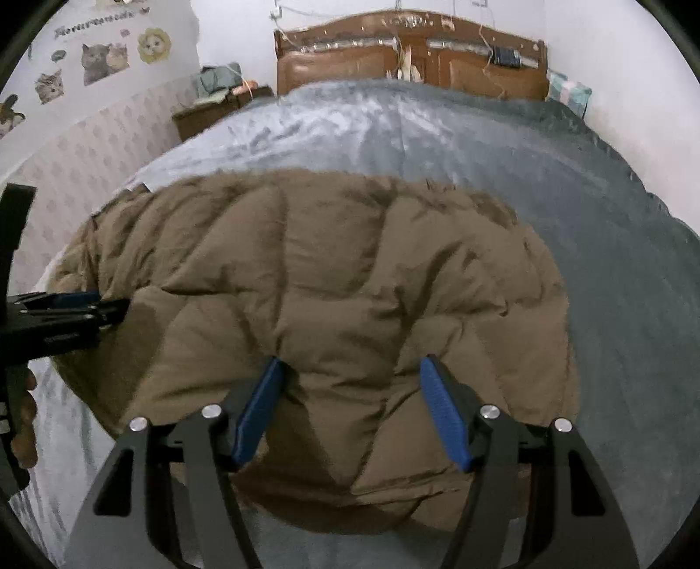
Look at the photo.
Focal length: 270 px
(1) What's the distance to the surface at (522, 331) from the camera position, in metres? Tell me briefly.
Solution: Measured from the camera, the surface at (522, 331) is 0.125 metres away.
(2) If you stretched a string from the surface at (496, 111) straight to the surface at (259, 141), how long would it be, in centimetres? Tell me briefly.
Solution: The real-world distance between the surface at (496, 111) and the surface at (259, 141) is approximately 106.4 centimetres.
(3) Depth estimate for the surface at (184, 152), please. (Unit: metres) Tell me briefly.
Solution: The distance from the camera to the surface at (184, 152) is 0.706 metres.
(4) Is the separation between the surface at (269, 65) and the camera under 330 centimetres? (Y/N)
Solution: Y
